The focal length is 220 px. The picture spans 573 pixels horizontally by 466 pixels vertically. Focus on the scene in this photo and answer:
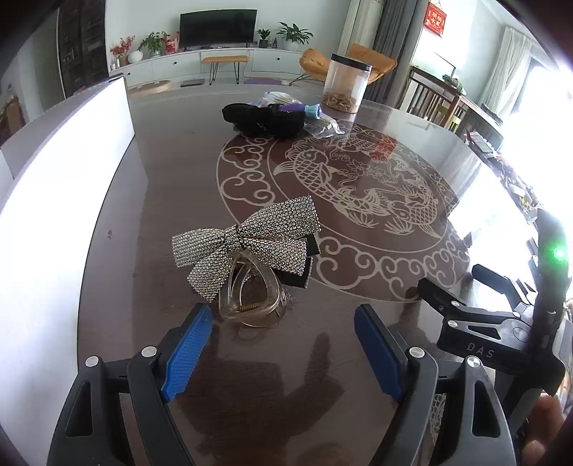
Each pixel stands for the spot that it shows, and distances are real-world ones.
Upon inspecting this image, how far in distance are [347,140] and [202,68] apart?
102.87 inches

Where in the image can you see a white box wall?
(61,200)

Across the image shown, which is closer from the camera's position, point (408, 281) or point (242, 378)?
point (242, 378)

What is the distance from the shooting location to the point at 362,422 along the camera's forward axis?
105 millimetres

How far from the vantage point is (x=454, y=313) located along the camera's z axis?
113 millimetres

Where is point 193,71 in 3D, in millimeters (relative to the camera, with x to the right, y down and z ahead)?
(-1016, -2039, 1787)

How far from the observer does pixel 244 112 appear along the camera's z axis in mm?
227

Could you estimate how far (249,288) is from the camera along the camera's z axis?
0.15m

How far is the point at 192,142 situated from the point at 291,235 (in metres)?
0.21

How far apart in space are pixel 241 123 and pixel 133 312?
0.23 m

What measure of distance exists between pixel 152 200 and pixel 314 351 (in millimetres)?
189

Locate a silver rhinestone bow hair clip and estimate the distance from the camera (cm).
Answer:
(246,244), 10.9 cm

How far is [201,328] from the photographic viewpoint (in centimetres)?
9.9

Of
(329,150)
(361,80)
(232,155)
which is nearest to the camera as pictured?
(232,155)

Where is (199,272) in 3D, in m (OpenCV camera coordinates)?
(-0.045, 0.014, 0.115)

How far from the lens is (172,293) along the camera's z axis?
0.454 ft

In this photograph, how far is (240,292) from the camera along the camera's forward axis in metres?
0.13

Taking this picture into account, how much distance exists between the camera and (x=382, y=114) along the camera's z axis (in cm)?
42.3

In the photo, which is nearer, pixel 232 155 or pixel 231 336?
pixel 231 336
